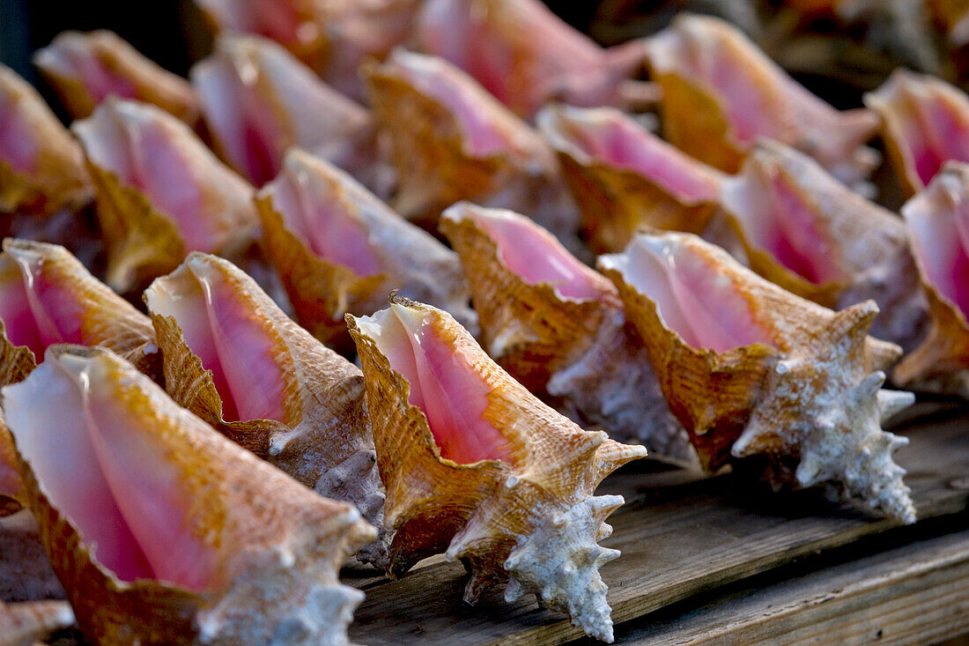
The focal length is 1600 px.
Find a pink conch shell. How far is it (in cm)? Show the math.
Position in the image: (484, 465)
Endpoints: (365, 317), (611, 637)
Size in pixels = √((611 - 365)² + (637 - 317)²) = 404 px
True size ≈ 19.5 cm
Depth = focal length · true size / size in pixels = 1600 · 19.5 / 404 = 77.2 cm
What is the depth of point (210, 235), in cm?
107.2
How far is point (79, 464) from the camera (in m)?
0.732
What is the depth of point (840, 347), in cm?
89.1
